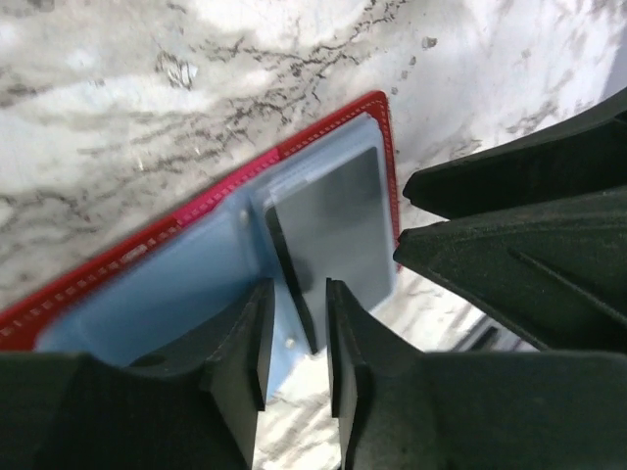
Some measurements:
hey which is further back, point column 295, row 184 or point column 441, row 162 point column 441, row 162
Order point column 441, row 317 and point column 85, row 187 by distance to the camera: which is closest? point column 85, row 187
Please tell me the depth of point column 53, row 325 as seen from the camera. 102 millimeters
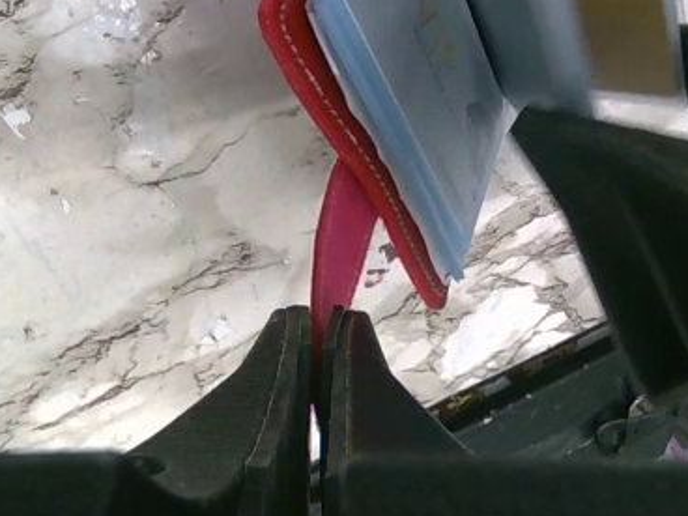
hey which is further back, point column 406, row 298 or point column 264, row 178 point column 406, row 298
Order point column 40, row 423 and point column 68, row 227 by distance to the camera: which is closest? point column 68, row 227
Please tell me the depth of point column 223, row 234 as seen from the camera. 223 millimeters
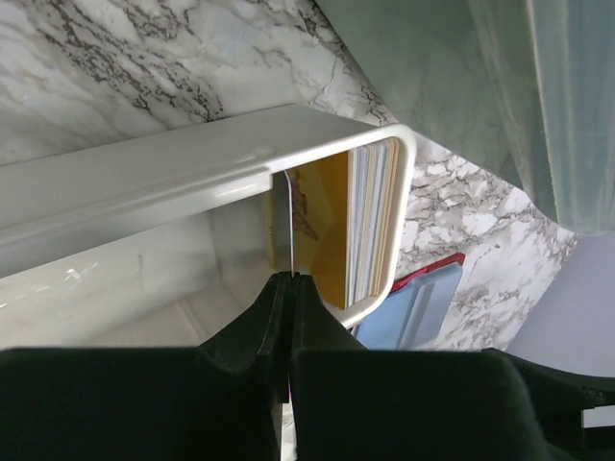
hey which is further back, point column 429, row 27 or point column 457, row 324 point column 457, row 324
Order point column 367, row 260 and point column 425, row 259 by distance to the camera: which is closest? point column 367, row 260
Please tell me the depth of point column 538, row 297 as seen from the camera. 697 millimeters
